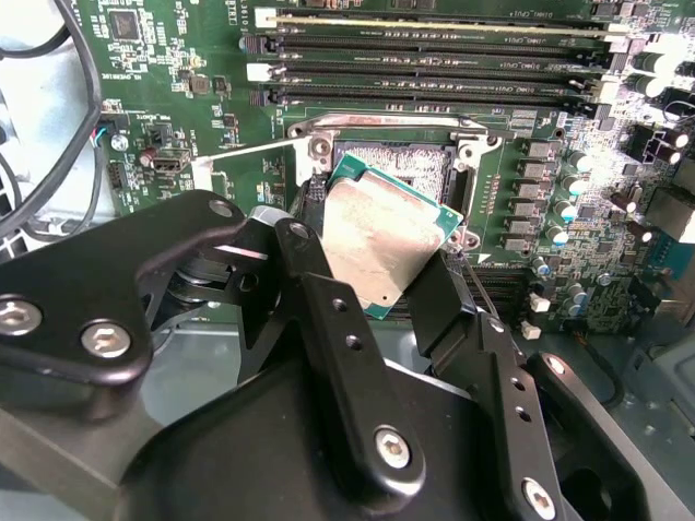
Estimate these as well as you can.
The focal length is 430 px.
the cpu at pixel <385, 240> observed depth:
15cm.
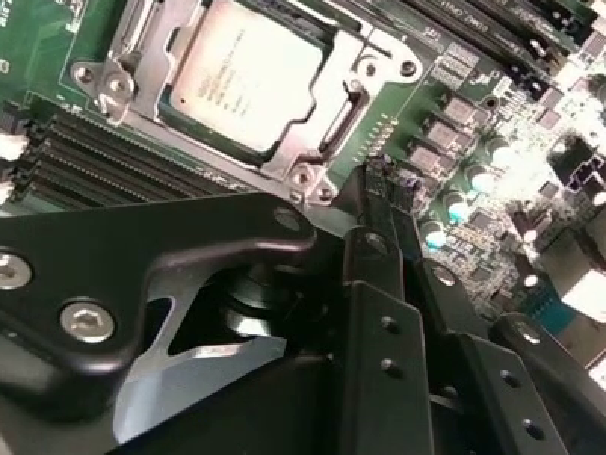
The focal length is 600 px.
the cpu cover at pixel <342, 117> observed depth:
21cm.
